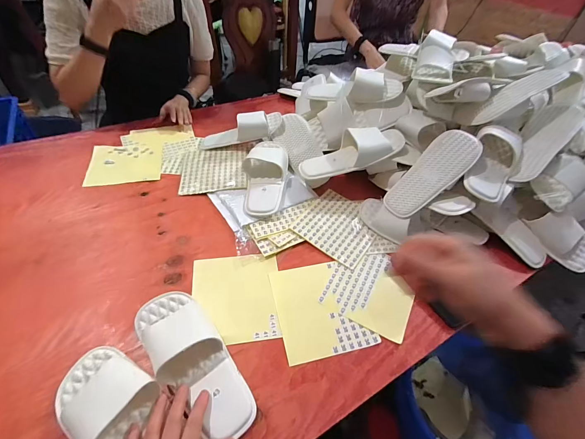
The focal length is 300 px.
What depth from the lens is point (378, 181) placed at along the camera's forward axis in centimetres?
74.1

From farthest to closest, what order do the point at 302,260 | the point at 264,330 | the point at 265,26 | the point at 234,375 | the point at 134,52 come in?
the point at 265,26, the point at 134,52, the point at 302,260, the point at 264,330, the point at 234,375

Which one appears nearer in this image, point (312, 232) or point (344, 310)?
point (344, 310)

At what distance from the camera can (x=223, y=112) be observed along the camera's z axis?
94.2 centimetres

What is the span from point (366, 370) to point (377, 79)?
0.656 metres

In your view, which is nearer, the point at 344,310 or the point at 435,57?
the point at 344,310

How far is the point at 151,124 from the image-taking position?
0.901 meters

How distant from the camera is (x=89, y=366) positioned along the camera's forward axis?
0.415m

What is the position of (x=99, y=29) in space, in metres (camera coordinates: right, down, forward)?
(-0.465, -0.457, 0.713)

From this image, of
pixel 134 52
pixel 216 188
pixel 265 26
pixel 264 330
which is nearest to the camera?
pixel 264 330

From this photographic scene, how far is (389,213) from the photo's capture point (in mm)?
633

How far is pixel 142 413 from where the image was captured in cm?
39.4

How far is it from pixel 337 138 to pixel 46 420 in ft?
2.380

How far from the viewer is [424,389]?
0.797 meters

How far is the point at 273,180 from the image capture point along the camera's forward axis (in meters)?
0.691

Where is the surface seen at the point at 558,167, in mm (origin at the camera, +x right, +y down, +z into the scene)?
(565, -110, 629)

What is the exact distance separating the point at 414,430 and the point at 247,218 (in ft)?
1.951

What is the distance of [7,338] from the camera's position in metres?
0.448

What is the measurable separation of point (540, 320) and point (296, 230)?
0.426 m

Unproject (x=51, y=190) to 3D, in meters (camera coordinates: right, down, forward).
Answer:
(-0.539, -0.065, 0.660)

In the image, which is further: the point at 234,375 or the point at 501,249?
the point at 501,249

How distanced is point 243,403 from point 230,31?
122.4 centimetres

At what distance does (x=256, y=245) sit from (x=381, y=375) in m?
0.317
